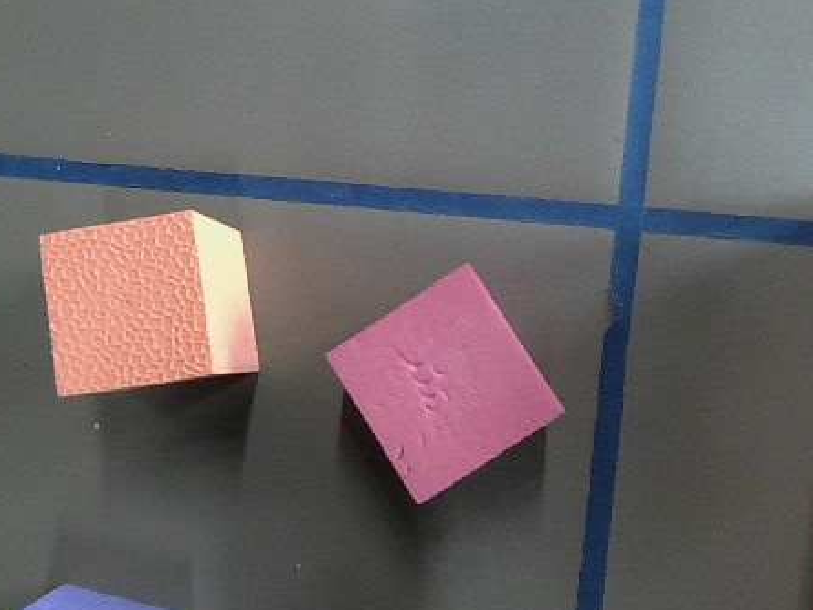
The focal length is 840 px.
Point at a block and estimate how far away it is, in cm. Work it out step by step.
Pixel: (443, 380)
Edge pixels: (396, 309), (491, 457)
Apparent size = √((491 - 396)² + (457 - 309)²) = 176 px
Actual size ≈ 6.0 cm
Depth = focal length × actual size / apparent size = 840 × 6.0 / 176 = 28.6 cm
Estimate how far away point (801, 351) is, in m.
0.330
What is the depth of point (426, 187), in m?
0.351
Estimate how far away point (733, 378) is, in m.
0.333
